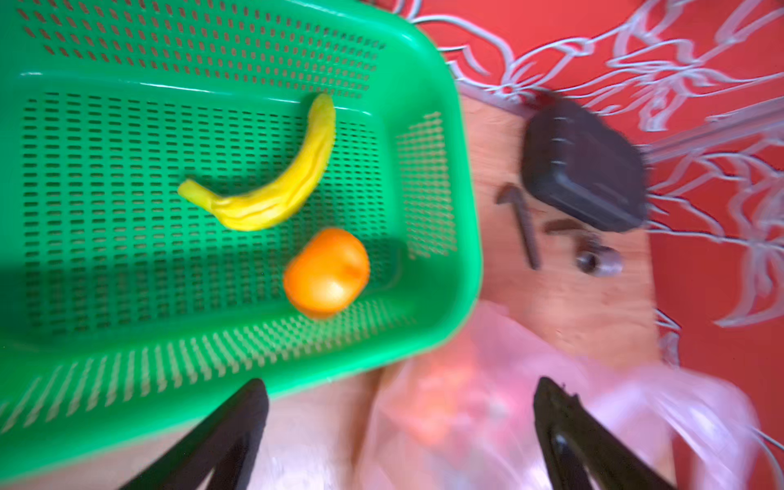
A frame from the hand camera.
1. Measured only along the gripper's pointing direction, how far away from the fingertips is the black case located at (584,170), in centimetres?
32.4cm
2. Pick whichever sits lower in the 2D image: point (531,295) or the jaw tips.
the jaw tips
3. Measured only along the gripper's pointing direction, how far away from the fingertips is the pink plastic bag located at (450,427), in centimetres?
7.0cm
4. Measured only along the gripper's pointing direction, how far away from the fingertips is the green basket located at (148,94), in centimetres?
19.5cm
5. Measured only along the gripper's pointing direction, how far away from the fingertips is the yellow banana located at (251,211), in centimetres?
14.7cm
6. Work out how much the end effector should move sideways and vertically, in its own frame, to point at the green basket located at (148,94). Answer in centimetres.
20.5cm left, then 8.4cm up
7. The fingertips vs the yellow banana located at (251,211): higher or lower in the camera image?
lower
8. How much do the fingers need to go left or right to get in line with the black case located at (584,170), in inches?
10.6in right
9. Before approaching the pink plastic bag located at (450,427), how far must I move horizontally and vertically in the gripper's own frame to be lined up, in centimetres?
4.4cm right, then 13.9cm down
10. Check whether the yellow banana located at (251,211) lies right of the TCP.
no
